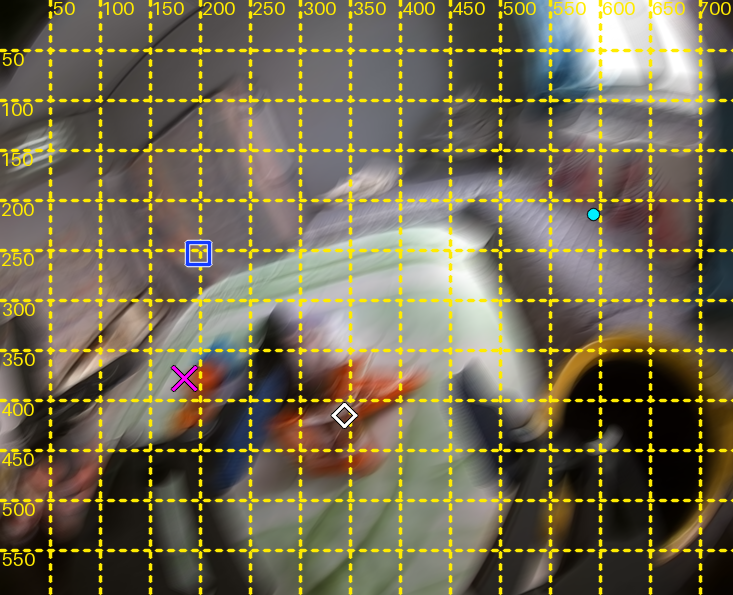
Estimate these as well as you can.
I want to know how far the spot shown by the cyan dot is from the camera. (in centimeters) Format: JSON {"estimate_cm": 72.9}
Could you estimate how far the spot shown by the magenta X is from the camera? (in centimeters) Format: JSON {"estimate_cm": 41.6}
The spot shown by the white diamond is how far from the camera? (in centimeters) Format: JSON {"estimate_cm": 22.0}
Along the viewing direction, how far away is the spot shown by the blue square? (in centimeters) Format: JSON {"estimate_cm": 208.9}
